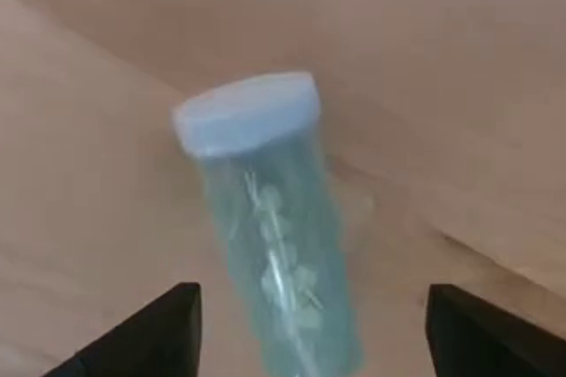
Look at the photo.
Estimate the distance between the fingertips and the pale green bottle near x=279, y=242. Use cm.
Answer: about 1.8 cm
